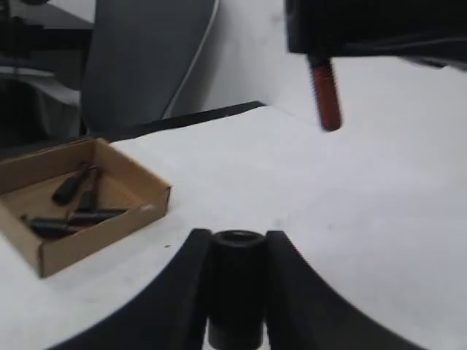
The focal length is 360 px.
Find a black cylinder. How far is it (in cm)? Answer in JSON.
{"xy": [238, 251], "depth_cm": 10.1}
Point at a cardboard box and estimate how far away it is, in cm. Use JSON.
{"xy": [31, 176], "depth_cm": 44.3}
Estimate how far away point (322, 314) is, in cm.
7.1
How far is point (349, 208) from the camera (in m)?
0.52
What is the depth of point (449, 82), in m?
0.61
